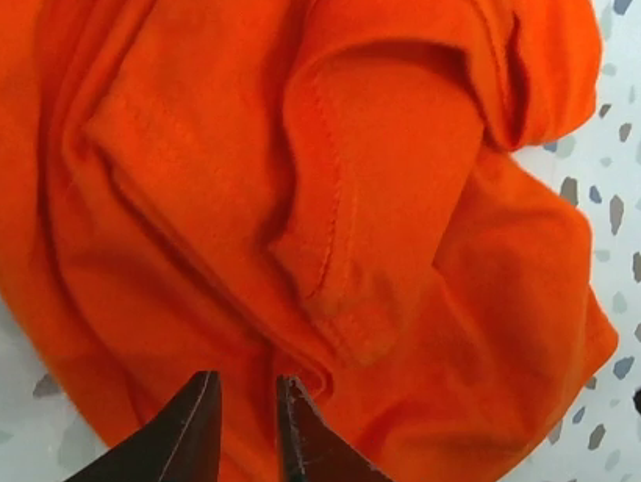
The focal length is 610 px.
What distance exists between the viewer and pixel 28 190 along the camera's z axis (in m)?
0.155

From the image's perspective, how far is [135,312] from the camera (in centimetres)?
17.6

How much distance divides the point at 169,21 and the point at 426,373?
17.4 centimetres

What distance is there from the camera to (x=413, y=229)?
20.0 centimetres

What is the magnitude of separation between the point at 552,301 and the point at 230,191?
15.7 cm

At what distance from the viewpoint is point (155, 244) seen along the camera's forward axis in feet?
0.558

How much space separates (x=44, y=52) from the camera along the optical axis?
0.161 m

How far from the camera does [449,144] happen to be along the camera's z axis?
21.1cm

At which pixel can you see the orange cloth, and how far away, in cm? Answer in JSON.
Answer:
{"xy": [365, 187], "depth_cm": 18.8}

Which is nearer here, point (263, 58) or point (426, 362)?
point (263, 58)

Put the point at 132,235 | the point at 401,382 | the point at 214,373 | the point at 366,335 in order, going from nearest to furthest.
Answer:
the point at 214,373
the point at 132,235
the point at 366,335
the point at 401,382

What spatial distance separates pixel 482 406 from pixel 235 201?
15.9cm

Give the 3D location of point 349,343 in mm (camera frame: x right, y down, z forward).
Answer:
(9, 33, 195)

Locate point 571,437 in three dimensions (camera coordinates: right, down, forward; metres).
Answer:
(0.135, 0.106, 0.329)

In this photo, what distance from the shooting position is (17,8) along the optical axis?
5.75 inches

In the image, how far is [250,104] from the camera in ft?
0.543

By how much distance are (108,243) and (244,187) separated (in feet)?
0.133

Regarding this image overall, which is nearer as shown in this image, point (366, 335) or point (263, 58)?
point (263, 58)
